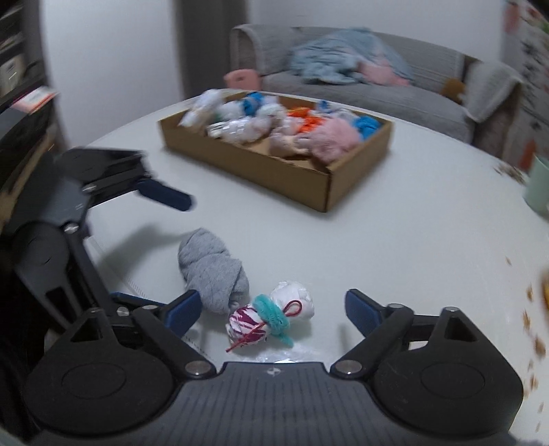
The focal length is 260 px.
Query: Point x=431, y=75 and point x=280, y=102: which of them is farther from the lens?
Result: point x=431, y=75
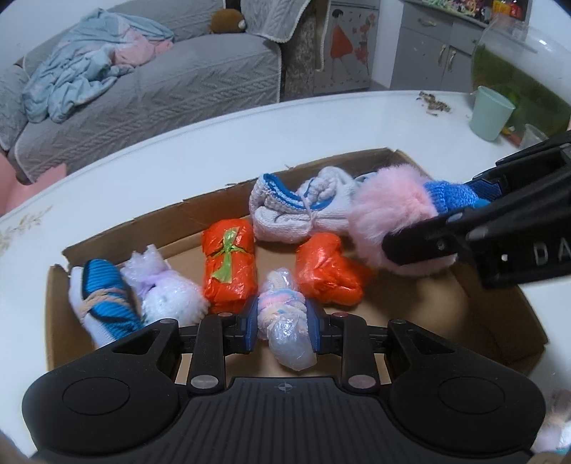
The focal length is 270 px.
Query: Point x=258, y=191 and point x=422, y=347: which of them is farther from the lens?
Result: point x=258, y=191
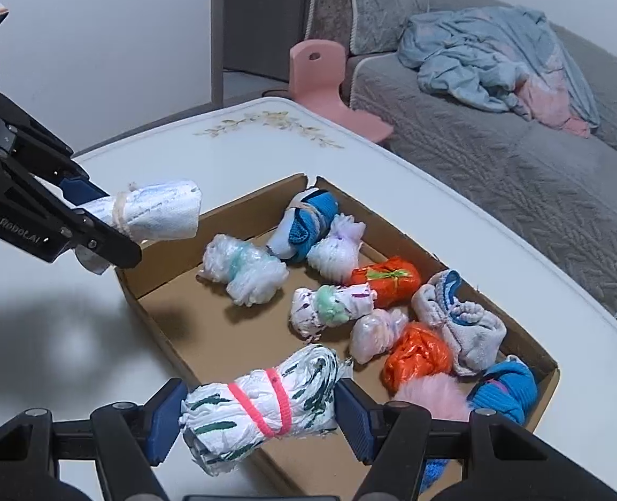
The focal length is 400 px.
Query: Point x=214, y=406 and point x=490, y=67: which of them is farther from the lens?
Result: point x=490, y=67
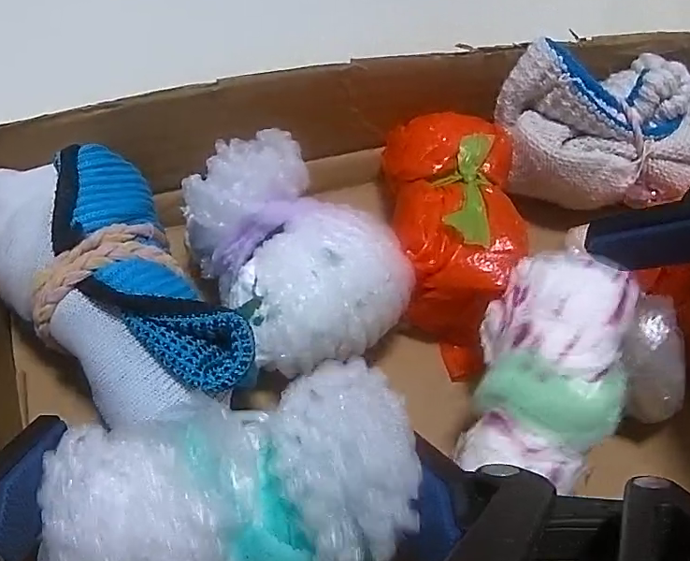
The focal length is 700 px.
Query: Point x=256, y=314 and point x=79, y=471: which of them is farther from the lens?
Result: point x=256, y=314
